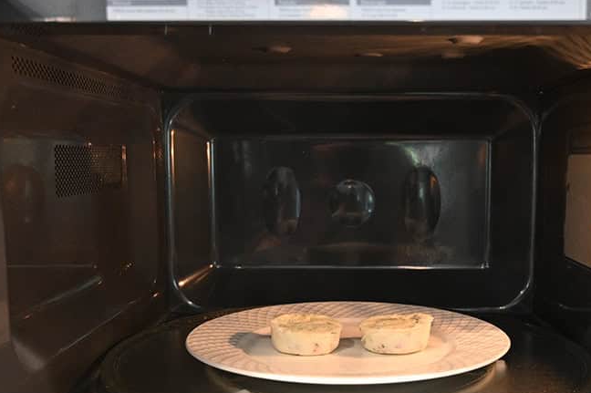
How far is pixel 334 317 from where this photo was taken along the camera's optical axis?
1.01 meters

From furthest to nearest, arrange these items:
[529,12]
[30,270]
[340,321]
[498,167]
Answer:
[498,167] → [340,321] → [30,270] → [529,12]

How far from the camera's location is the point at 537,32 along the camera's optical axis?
616 mm

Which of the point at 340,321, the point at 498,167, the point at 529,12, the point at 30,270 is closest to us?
the point at 529,12

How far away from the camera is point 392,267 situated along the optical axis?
123 centimetres

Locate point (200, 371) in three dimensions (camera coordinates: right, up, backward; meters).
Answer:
(-0.11, -0.20, -0.86)

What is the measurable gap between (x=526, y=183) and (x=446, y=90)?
198 millimetres

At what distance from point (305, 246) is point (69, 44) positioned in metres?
0.59

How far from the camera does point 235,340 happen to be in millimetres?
905

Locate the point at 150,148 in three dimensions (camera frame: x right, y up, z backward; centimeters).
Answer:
(-22, 7, -116)

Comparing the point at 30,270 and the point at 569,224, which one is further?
the point at 569,224

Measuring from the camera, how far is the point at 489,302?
3.98 ft

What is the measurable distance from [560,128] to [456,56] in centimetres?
25

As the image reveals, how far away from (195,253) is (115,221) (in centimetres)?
23

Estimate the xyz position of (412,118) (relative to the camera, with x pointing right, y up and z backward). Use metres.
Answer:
(0.19, 0.13, -1.20)

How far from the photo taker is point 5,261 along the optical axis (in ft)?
2.23

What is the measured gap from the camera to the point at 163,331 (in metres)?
1.04

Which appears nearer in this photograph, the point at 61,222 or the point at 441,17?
the point at 441,17

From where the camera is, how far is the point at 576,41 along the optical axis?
0.70 meters

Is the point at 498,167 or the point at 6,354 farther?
the point at 498,167

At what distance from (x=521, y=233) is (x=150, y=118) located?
612 mm

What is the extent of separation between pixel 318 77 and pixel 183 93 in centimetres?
24

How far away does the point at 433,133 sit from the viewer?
1215 mm
